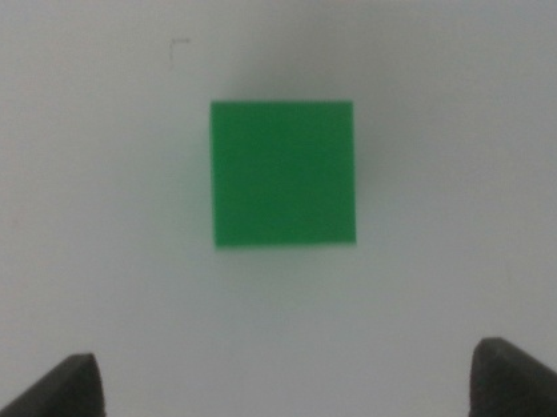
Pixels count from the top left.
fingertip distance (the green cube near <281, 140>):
10 centimetres
